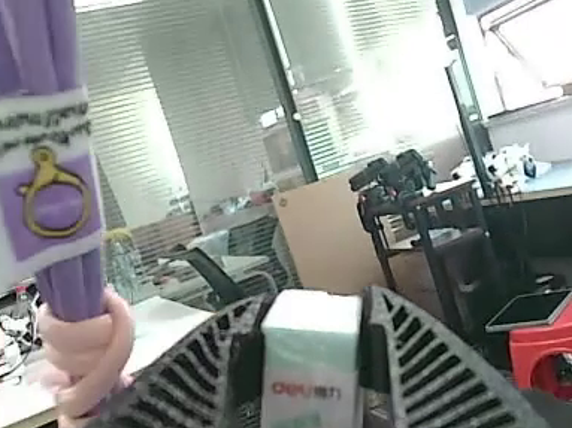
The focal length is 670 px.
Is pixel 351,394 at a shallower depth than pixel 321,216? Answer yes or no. Yes.
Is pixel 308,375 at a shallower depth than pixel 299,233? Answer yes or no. Yes.
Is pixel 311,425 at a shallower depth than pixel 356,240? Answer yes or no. Yes.
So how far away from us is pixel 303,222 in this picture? 2.79 m.
